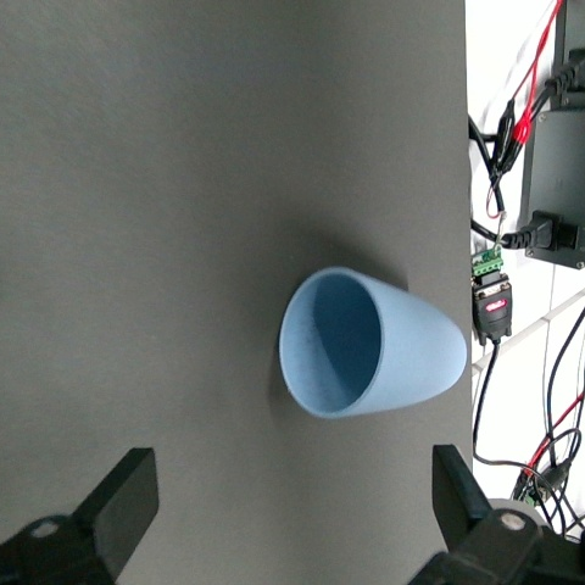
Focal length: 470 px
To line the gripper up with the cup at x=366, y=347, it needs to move 3.7 cm right.
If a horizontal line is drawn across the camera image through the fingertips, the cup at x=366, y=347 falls above it.
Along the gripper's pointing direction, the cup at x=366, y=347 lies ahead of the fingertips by 15.6 cm.
